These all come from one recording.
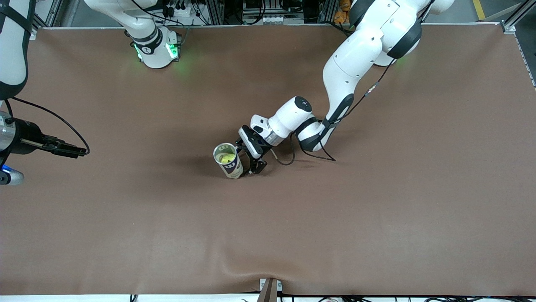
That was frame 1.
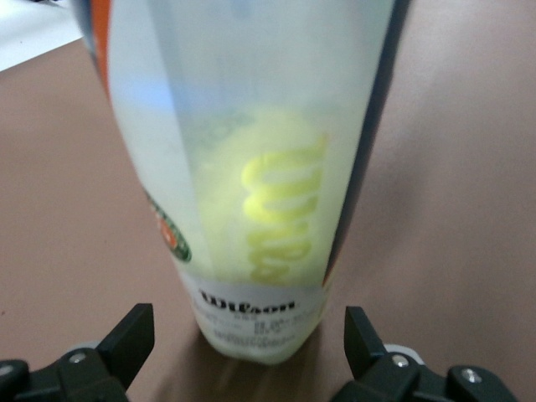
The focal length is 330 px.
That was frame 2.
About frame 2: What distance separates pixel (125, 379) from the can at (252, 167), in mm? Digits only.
105
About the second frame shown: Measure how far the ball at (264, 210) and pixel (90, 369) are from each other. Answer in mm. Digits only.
76
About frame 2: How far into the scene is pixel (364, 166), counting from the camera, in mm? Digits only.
205
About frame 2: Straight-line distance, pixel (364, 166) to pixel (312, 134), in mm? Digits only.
149
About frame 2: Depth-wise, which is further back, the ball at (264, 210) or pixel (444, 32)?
pixel (444, 32)
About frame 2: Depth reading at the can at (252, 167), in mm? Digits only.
69
